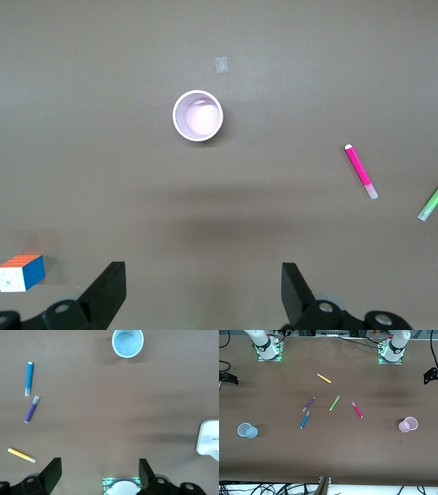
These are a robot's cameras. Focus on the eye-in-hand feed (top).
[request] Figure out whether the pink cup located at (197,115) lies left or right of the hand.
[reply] Left!
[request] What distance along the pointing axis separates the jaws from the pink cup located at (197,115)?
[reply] 0.415 m forward.
